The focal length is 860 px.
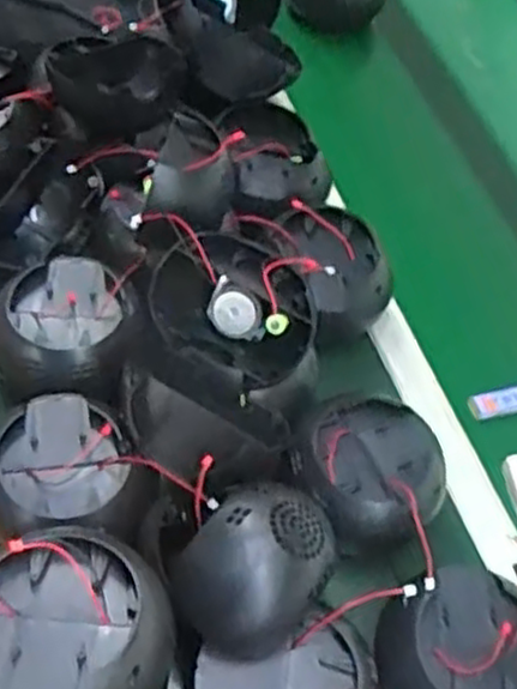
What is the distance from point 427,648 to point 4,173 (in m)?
0.589

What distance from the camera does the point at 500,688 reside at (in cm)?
58.6

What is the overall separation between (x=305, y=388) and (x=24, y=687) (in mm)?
332

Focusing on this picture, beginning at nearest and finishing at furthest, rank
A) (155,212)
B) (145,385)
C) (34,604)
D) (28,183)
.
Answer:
1. (34,604)
2. (145,385)
3. (155,212)
4. (28,183)

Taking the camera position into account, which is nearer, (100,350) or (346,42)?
(100,350)

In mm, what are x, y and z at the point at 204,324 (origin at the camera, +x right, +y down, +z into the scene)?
(-46, -17, 729)

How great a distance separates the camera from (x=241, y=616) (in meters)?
0.565

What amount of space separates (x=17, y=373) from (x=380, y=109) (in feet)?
2.154

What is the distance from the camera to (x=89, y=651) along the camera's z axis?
0.488m

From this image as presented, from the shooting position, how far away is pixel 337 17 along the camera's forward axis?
42.74 inches

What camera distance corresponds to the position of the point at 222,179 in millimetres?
723

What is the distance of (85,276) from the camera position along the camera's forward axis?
0.761 meters

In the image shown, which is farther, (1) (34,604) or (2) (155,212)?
(2) (155,212)

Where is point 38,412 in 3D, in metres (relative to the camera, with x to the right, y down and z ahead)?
(-0.171, 0.053, 0.671)

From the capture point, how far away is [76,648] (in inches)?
19.28

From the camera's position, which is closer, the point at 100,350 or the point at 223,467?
the point at 223,467

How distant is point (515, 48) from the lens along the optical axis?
49.96 inches

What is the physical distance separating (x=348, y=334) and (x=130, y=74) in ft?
1.064

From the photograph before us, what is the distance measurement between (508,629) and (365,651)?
0.106m

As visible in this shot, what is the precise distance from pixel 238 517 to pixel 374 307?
28.5cm

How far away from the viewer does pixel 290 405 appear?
0.690m

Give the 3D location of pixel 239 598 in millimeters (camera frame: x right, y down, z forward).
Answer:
(-12, 167, 560)

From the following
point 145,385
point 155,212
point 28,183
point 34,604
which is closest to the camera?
point 34,604
